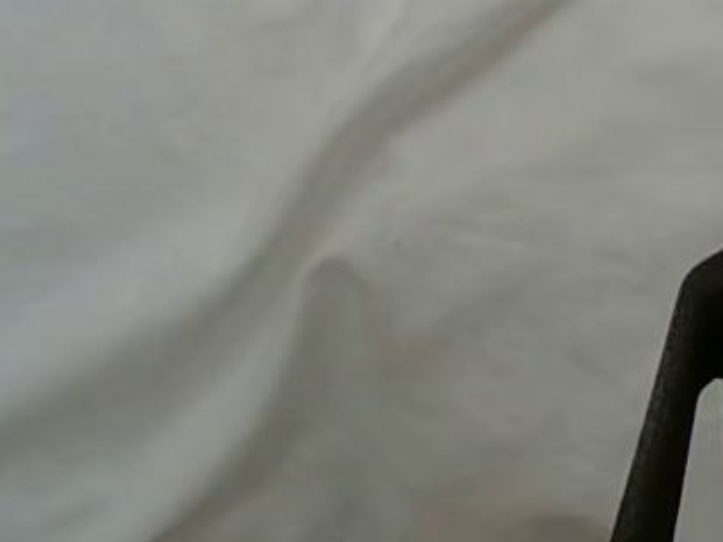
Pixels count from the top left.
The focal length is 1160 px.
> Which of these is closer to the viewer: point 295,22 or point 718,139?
Point 718,139.
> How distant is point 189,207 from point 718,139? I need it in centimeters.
13.7 centimeters.
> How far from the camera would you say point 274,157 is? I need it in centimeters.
31.4 centimeters.
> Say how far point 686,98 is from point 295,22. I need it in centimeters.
10.4 centimeters.
